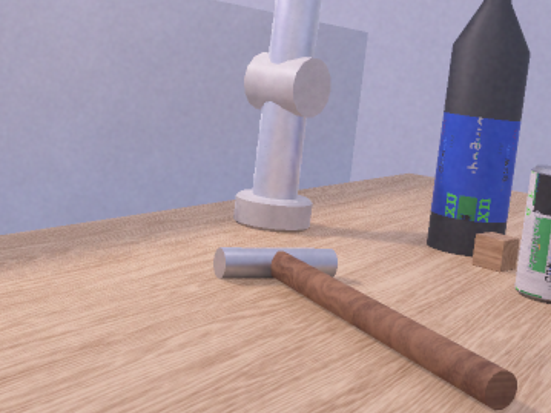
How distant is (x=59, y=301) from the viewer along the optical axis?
2.247 feet

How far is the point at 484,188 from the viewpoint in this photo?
3.341 feet

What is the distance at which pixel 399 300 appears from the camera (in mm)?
801

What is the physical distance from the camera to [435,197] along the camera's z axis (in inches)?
41.58

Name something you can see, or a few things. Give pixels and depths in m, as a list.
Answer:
- hammer (370, 317): 0.666 m
- cube (496, 252): 0.965 m

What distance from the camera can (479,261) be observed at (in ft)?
3.21

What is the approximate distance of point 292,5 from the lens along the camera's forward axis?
102.3 centimetres

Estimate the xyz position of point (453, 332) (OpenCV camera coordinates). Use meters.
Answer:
(0.138, 0.097, 0.719)

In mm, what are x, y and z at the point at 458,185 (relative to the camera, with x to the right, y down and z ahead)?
(204, -24, 1025)

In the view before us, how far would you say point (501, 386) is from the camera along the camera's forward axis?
555mm

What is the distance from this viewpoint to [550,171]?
83.6cm
